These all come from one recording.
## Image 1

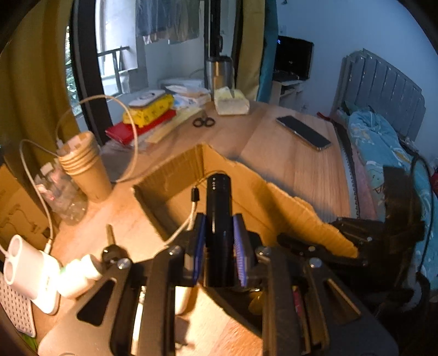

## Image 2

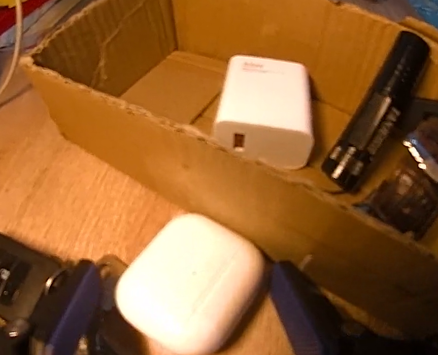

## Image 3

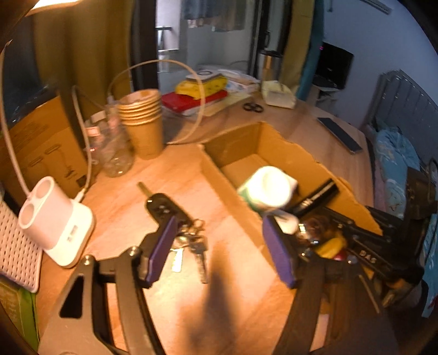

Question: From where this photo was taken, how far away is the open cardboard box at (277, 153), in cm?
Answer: 26.2 cm

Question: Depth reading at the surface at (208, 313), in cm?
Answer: 13.4 cm

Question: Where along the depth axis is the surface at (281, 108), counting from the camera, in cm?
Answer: 46.7 cm

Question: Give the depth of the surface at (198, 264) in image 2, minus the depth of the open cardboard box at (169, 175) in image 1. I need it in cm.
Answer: -12.5 cm

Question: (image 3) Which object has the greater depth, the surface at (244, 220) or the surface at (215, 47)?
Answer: the surface at (215, 47)

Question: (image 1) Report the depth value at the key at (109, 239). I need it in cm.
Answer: 19.9 cm

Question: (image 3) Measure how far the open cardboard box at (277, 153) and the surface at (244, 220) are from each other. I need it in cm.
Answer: 13.5 cm

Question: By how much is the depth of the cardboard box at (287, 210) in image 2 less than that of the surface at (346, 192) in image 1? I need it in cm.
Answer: 18.0 cm

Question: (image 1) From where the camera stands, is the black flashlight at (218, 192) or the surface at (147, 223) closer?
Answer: the black flashlight at (218, 192)

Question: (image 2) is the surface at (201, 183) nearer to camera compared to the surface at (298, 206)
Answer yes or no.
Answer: no

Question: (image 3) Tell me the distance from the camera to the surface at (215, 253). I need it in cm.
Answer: 18.4 cm

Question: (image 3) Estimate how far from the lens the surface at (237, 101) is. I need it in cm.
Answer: 46.6 cm

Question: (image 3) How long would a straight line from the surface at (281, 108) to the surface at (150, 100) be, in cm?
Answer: 40.5 cm

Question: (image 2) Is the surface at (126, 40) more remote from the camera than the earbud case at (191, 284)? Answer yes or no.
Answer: yes

